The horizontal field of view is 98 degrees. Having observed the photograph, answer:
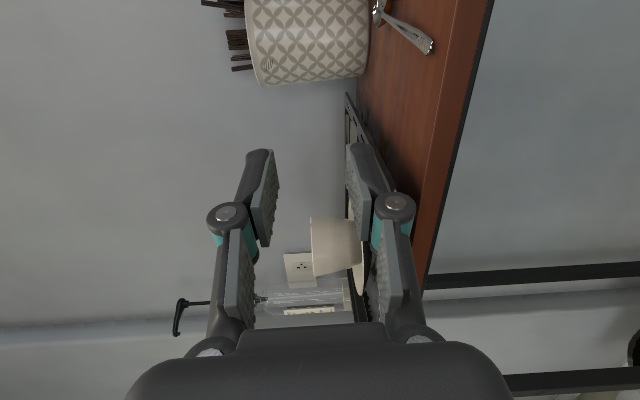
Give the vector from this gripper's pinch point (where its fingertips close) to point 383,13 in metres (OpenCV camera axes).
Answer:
(0.055, -0.141, 0.088)

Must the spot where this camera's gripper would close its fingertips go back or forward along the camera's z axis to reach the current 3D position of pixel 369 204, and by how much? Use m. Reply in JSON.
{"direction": "back", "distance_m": 0.029}

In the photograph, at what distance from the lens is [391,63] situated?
258 mm

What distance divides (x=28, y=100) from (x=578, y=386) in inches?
41.33

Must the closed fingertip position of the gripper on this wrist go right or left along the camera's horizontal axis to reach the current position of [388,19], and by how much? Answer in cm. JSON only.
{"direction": "right", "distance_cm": 5.7}

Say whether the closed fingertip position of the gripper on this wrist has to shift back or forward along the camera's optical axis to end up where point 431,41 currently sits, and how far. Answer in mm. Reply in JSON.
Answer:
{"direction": "forward", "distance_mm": 28}

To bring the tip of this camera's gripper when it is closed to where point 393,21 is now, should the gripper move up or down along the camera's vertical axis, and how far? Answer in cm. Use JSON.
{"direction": "up", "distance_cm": 12.5}

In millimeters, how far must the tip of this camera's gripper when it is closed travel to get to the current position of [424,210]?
113

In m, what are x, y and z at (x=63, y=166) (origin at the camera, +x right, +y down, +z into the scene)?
(-0.496, -0.065, 0.542)

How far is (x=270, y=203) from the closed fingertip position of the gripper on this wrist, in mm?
23

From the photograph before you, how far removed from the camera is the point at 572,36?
449 millimetres

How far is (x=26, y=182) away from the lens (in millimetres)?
558

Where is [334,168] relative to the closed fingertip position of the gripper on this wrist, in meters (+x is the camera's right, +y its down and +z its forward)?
(0.033, -0.055, 0.430)

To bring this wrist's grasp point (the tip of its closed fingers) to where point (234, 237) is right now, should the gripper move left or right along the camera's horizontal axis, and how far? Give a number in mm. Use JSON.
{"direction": "left", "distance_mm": 25}

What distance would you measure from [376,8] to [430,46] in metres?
0.14

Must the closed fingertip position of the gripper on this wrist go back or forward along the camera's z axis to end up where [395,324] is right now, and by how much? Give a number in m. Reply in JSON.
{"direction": "back", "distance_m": 0.059}

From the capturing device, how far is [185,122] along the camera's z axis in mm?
503

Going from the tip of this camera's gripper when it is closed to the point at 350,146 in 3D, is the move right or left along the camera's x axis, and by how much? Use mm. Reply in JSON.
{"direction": "right", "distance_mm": 19}

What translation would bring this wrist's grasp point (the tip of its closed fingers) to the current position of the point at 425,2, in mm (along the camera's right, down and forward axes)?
(70, -115, 39)
